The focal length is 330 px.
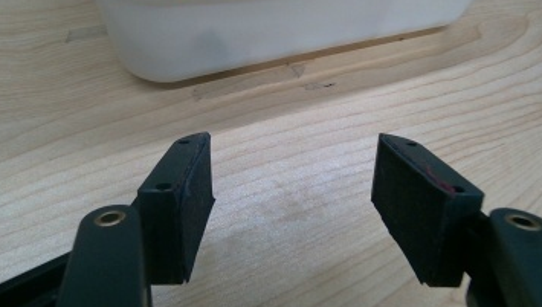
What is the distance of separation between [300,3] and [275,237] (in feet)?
0.313

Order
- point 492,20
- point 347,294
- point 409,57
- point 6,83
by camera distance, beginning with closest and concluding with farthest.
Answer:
point 347,294 → point 6,83 → point 409,57 → point 492,20

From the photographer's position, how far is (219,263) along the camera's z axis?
0.113 metres

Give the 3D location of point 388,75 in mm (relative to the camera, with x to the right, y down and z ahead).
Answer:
(65, -44, 185)

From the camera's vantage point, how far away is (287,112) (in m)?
0.158

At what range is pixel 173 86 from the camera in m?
0.156

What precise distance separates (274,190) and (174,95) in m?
0.066

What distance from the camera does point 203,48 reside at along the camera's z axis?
5.33 inches

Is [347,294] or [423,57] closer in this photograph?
[347,294]

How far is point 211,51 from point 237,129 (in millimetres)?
35

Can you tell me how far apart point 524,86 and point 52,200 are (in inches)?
9.81

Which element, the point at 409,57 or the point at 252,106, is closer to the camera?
the point at 252,106

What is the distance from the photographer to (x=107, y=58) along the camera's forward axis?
0.160m

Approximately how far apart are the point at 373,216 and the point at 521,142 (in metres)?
0.099

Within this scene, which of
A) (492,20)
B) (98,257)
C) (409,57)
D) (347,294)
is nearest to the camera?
(98,257)

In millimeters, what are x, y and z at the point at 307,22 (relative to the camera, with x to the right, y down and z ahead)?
(17, -60, 150)

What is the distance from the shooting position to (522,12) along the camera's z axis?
0.254 metres

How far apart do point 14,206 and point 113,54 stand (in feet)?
0.283

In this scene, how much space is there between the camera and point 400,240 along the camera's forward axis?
0.089 meters

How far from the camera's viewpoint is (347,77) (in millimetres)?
179

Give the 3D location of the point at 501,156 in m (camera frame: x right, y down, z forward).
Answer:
(0.111, 0.001, 0.162)

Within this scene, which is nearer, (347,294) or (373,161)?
(347,294)

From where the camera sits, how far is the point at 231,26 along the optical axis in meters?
0.132
